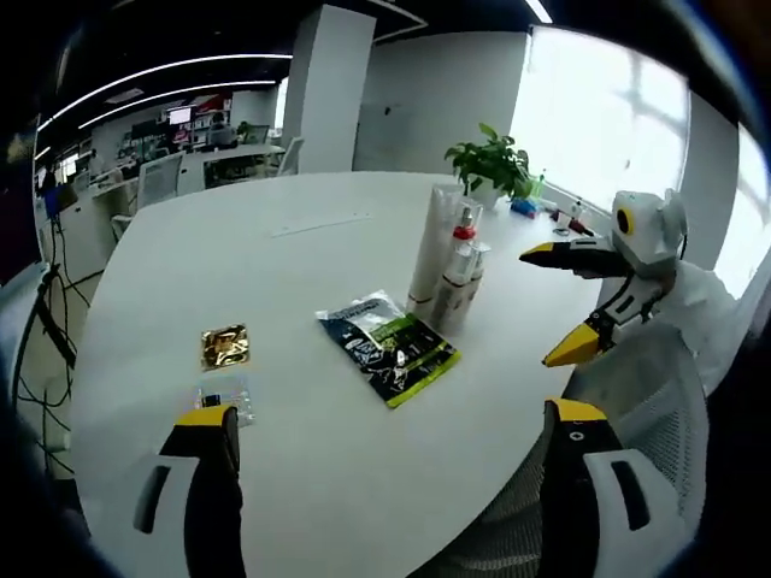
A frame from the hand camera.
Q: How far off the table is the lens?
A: about 23.7 cm
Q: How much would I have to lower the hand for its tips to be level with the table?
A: about 12.4 cm
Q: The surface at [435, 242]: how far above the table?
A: about 12.1 cm
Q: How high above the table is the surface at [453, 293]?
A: about 6.9 cm
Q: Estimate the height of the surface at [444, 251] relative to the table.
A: about 10.9 cm
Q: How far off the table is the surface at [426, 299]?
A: about 3.9 cm
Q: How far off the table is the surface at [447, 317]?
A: about 3.1 cm
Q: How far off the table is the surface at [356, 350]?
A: about 0.0 cm
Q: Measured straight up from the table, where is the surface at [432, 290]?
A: about 5.4 cm
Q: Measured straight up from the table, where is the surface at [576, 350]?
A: about 13.0 cm
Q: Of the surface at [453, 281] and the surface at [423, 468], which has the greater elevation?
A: the surface at [453, 281]
